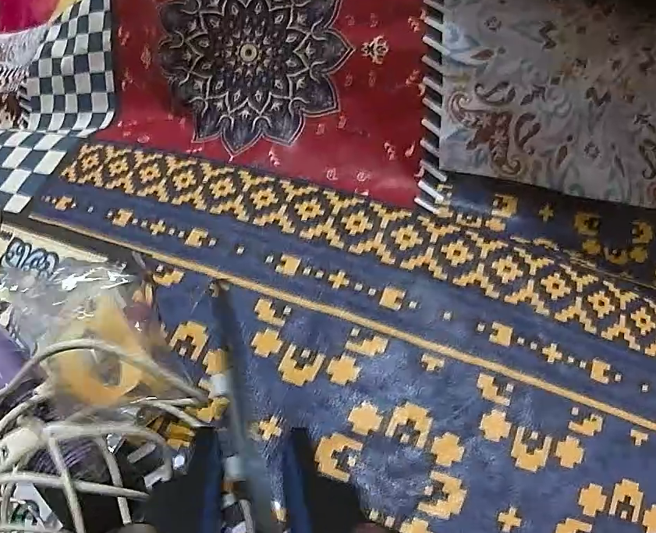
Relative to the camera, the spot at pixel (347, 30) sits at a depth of 22.4 centimeters.
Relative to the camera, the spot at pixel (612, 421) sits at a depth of 12.1 centimeters.
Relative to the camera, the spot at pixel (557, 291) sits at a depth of 14.8 centimeters.
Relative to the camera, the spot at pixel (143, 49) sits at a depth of 26.5 centimeters.
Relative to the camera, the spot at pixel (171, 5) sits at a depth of 24.1 centimeters.
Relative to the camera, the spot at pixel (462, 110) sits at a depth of 20.8 centimeters.
